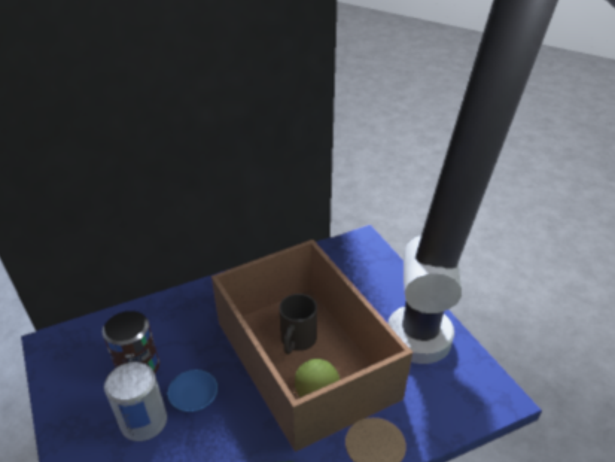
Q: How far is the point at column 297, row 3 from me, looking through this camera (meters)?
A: Around 1.137 m.
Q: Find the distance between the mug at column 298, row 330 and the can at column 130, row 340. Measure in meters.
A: Just about 0.276 m.
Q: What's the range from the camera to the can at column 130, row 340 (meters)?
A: Around 0.880 m.
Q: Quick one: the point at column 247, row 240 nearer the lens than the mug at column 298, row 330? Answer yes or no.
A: No.
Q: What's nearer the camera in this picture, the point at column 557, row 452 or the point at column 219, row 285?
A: The point at column 219, row 285.
